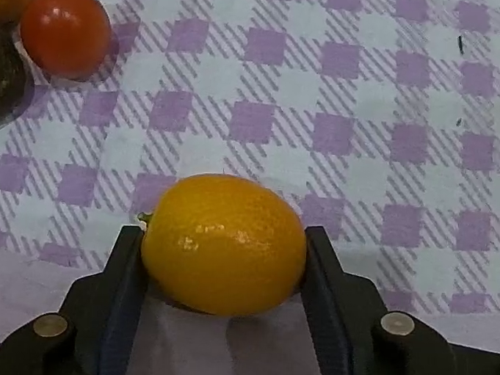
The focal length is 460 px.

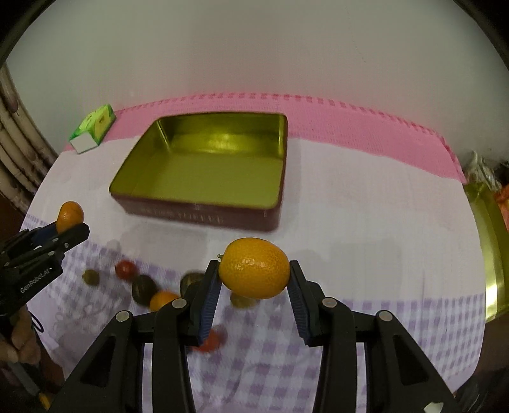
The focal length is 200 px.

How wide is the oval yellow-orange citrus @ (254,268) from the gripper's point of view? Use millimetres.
39 mm
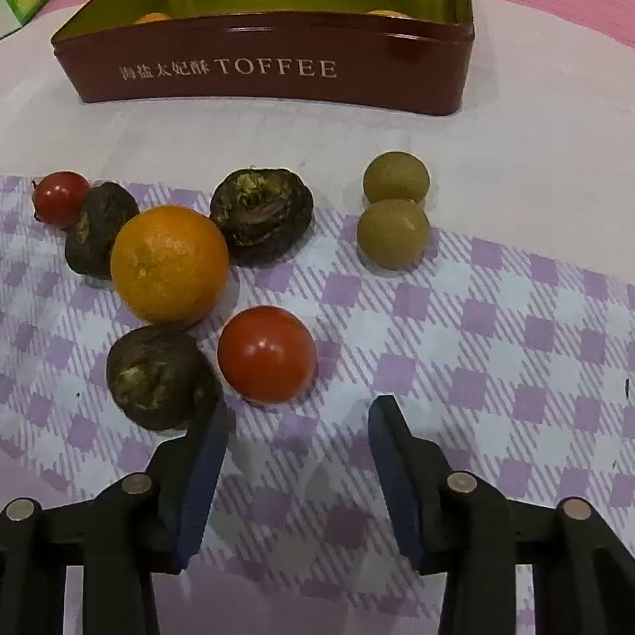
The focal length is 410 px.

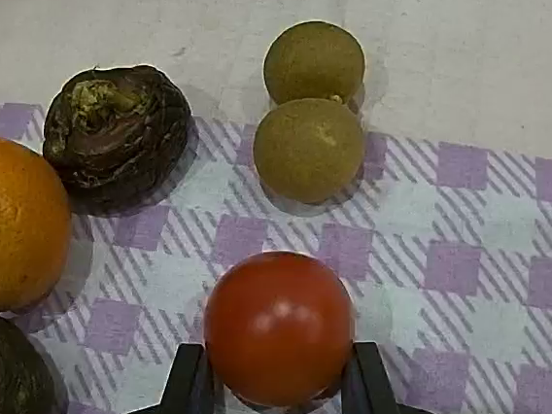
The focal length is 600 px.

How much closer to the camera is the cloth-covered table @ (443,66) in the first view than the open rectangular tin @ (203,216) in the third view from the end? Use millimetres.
74 mm
